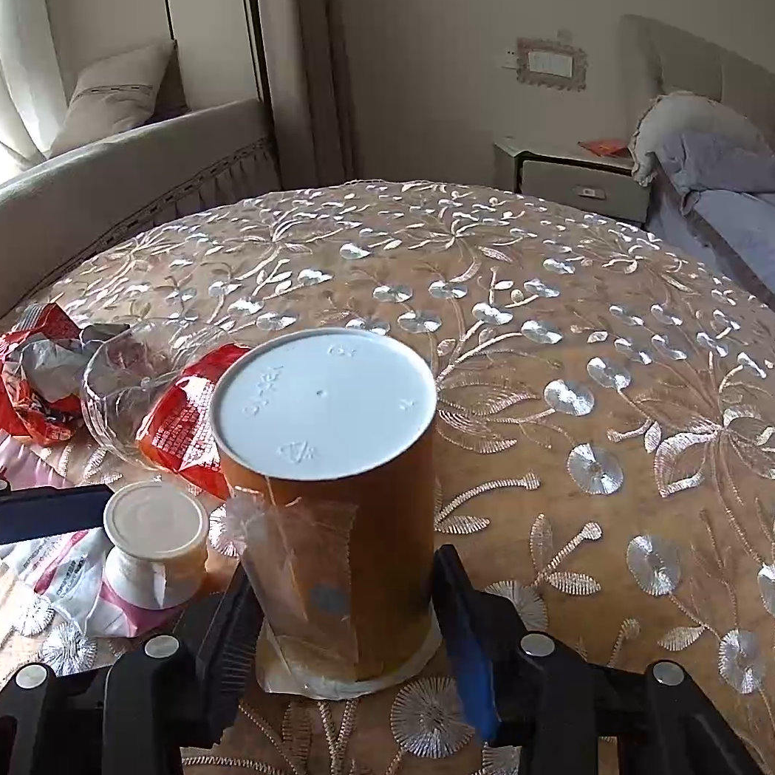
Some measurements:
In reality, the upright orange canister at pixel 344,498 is 3.5 centimetres wide.
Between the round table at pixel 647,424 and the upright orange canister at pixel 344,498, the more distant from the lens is the round table.
